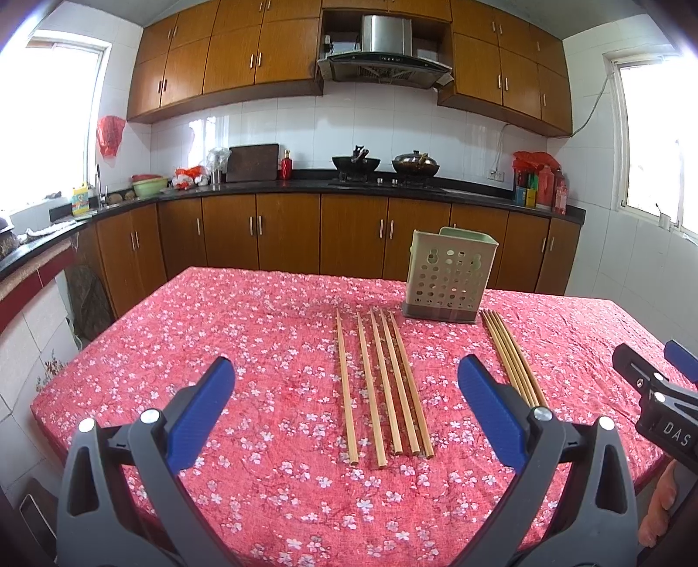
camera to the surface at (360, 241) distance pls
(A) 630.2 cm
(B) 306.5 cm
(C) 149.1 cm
C
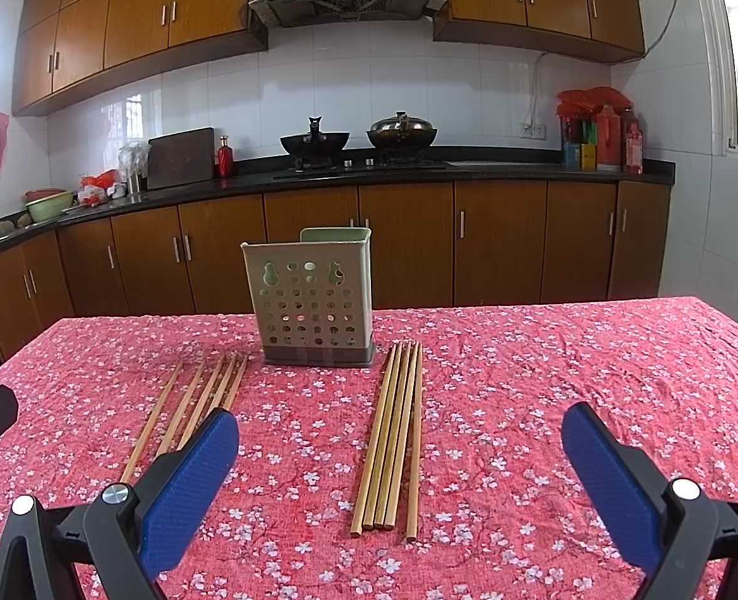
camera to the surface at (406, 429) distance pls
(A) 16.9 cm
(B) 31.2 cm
B
